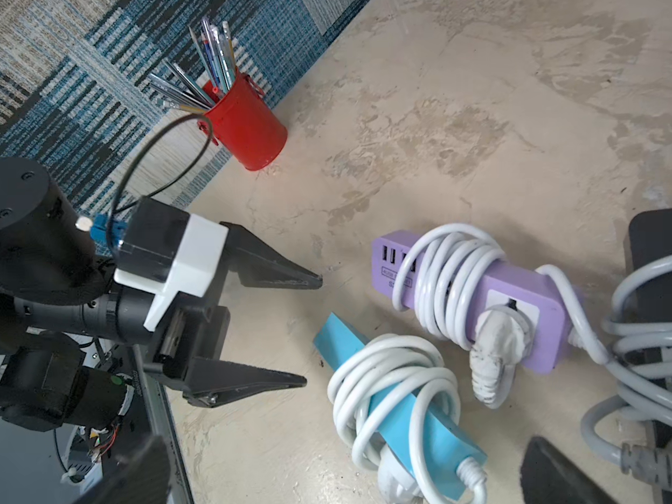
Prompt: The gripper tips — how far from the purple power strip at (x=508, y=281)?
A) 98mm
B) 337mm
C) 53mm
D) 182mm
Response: D) 182mm

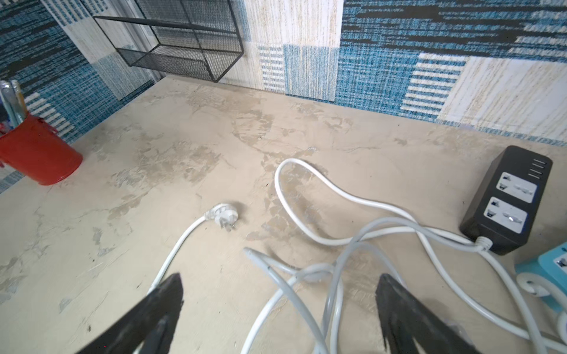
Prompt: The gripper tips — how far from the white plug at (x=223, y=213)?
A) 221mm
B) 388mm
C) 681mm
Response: A) 221mm

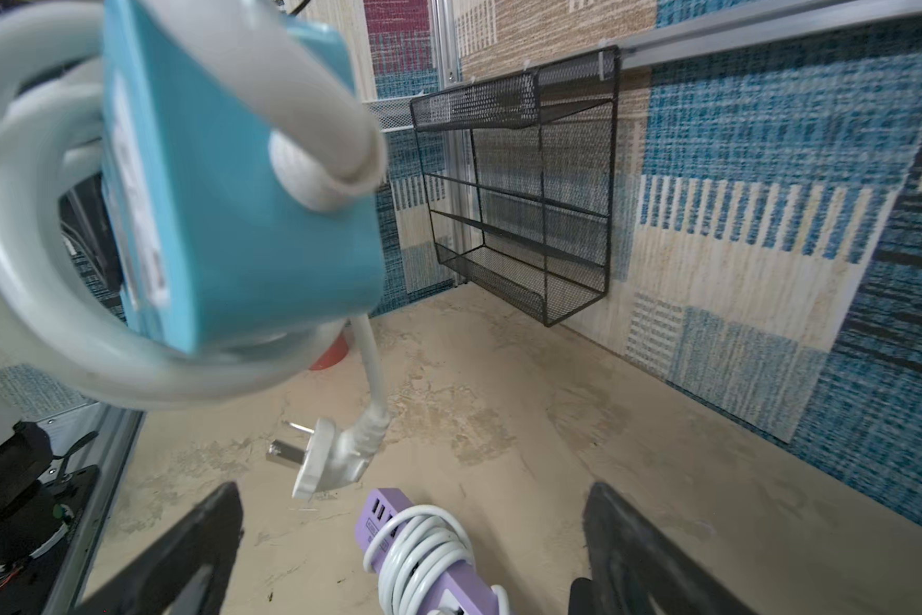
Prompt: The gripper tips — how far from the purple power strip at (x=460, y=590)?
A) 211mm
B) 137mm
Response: A) 211mm

